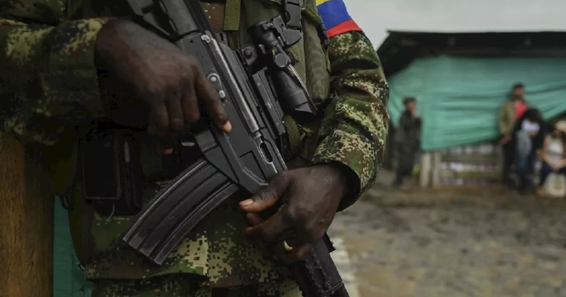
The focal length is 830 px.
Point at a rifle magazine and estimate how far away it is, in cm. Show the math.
Pixel: (177, 210)
Endpoints: (135, 249), (218, 172)
Span in the image = √((218 − 135)² + (249 − 172)²) = 113 px
Real span ≈ 18.6 cm
Distance from the camera = focal length × real span / span in the image = 830 × 18.6 / 113 = 136.6 cm
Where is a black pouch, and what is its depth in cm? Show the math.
Pixel: (112, 172)
Endpoints: (106, 130), (117, 215)
Span in the image = √((117 − 106)² + (215 − 130)²) = 86 px
Real span ≈ 14.0 cm
Distance from the camera = focal length × real span / span in the image = 830 × 14.0 / 86 = 135.1 cm
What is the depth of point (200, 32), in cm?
138.4
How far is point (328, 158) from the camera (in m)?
1.43
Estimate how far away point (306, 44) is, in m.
1.58
